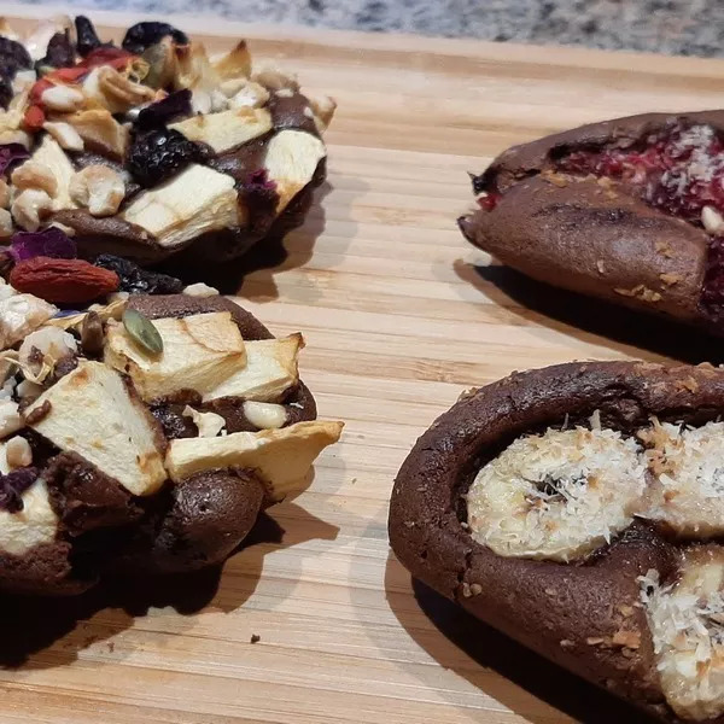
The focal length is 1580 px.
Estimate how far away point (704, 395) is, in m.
0.237
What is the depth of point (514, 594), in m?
0.223
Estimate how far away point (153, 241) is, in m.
0.277
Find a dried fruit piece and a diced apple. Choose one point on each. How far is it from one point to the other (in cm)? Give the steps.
Dried fruit piece: at (63, 280), depth: about 26.0 cm
Diced apple: at (257, 454), depth: about 23.4 cm
Difference across the image: about 4.3 cm
Depth difference = 26.0 - 23.4 = 2.6 cm
Total distance = sqrt(difference across the image^2 + depth difference^2) = sqrt(4.3^2 + 2.6^2) = 5.0 cm
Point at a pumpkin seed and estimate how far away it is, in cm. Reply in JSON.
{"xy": [142, 331], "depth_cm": 23.9}
